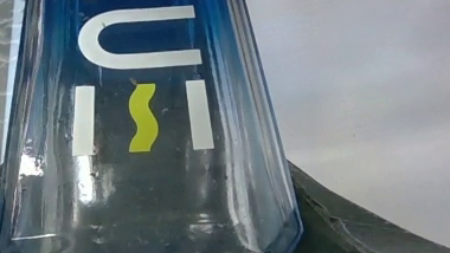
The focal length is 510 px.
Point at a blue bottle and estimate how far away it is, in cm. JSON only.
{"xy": [149, 226], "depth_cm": 9.6}
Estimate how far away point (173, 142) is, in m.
0.11
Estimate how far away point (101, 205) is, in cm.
9.9
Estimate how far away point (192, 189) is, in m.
0.10
